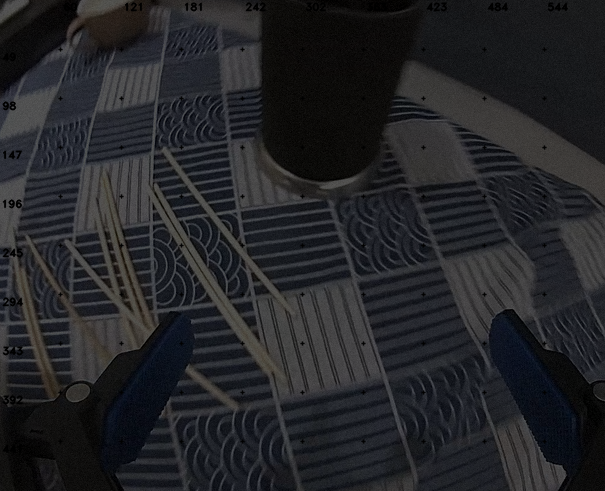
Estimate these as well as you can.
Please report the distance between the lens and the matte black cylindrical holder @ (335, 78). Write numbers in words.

Eight inches

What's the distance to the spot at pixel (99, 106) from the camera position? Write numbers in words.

Fourteen inches

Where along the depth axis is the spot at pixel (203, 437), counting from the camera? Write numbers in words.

Nine inches

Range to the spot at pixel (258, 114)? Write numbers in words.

Fourteen inches

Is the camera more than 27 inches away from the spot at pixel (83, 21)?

No

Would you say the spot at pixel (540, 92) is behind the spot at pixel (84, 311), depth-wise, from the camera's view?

Yes

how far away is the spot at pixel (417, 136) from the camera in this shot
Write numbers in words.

Fourteen inches

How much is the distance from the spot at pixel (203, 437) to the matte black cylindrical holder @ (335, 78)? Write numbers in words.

Ten inches

